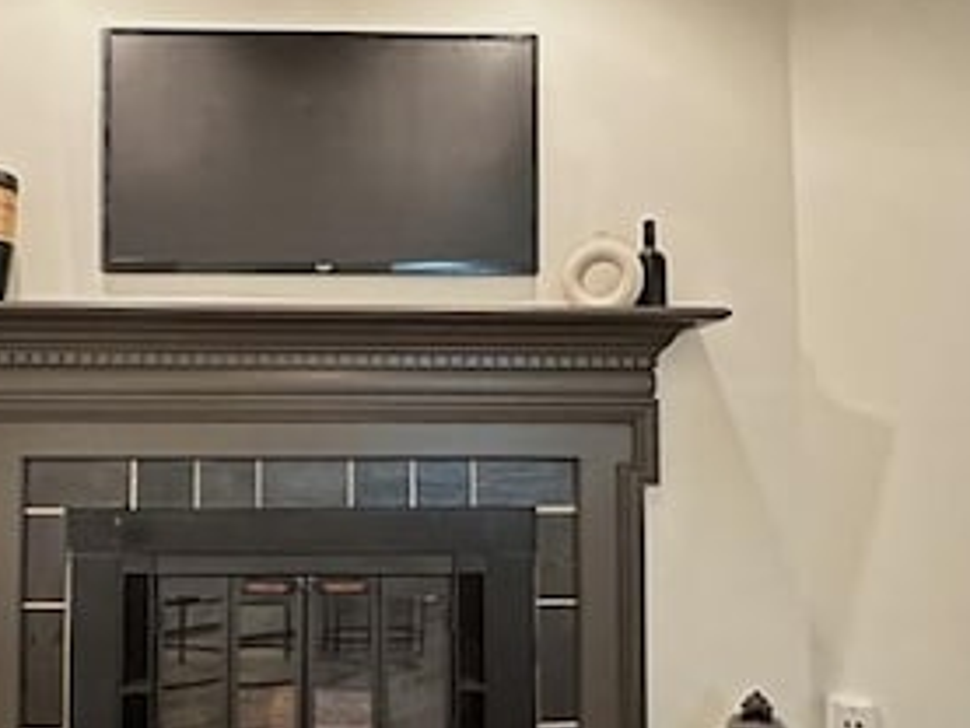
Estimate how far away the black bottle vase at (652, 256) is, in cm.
244.5
